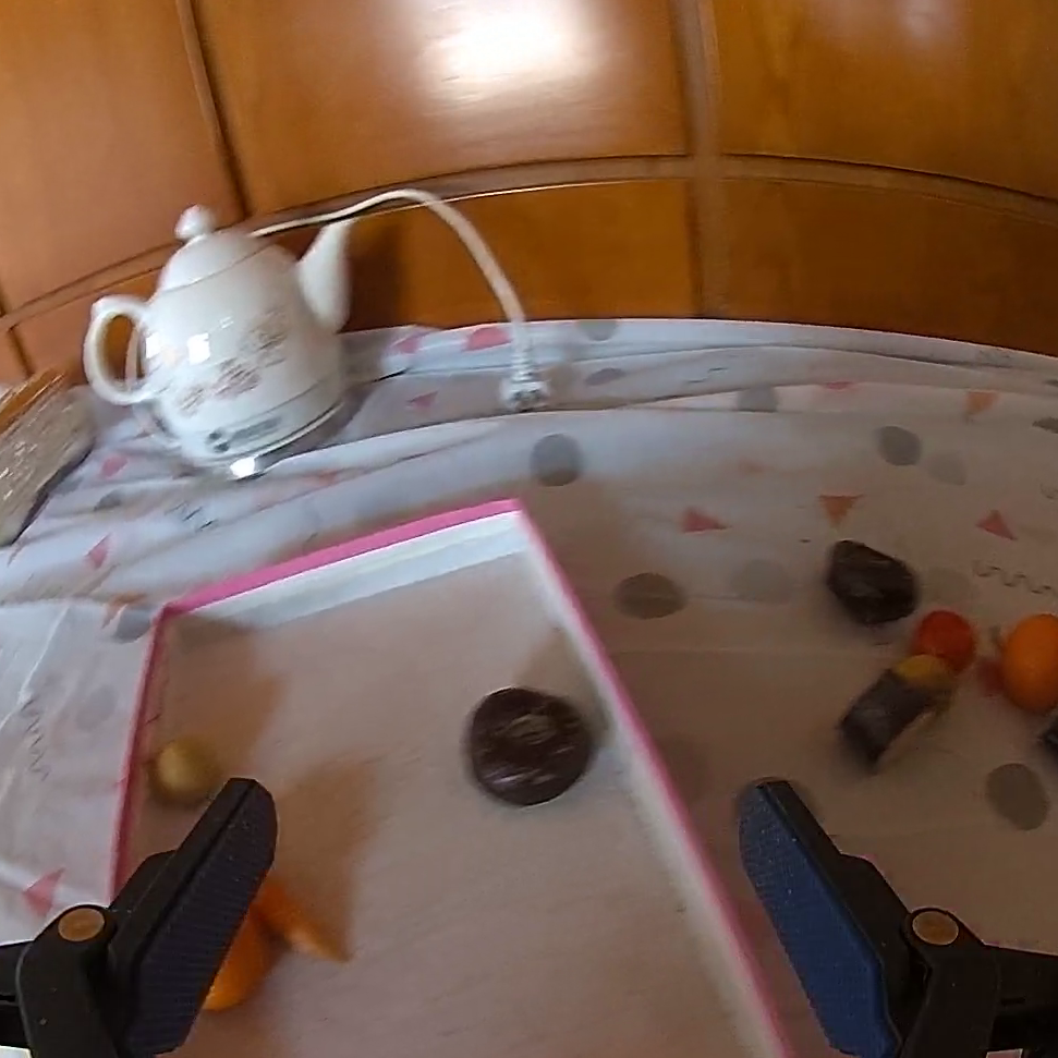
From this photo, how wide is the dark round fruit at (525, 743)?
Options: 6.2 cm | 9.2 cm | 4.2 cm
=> 4.2 cm
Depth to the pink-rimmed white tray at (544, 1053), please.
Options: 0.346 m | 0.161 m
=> 0.161 m
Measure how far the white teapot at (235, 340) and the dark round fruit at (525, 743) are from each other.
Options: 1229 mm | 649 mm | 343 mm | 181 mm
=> 343 mm
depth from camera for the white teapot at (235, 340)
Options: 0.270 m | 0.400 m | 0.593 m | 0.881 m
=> 0.400 m
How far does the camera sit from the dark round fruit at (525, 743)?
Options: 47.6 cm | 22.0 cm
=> 22.0 cm
